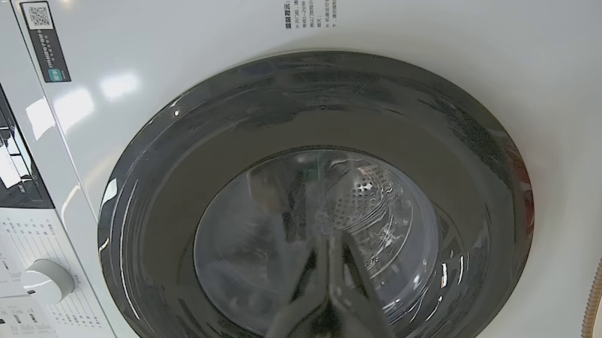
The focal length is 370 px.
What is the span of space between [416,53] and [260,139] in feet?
0.523

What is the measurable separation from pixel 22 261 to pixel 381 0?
0.519 meters

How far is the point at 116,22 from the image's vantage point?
32.9 cm

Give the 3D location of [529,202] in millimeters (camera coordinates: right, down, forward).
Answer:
(243, 36, 375)

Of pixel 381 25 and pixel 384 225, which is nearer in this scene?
pixel 381 25

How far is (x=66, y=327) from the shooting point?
0.515 meters

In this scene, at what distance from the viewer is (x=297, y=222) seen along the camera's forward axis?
45.8 centimetres

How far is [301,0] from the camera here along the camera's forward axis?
1.032 feet

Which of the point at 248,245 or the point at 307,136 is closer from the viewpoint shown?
the point at 307,136

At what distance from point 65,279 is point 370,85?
16.77 inches

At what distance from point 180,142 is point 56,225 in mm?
215

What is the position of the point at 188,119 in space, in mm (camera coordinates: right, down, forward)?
(-96, -42, 326)

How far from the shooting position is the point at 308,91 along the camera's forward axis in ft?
0.998

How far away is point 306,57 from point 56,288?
40.3cm

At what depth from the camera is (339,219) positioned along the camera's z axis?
45.9 cm

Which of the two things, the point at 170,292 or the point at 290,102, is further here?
the point at 170,292

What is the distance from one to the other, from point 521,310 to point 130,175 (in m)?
0.524

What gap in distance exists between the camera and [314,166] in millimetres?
421

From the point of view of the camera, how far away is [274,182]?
1.388 ft

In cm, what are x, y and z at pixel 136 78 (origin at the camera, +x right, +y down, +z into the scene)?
(-14.9, -8.2, 34.9)

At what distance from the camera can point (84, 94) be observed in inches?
14.14
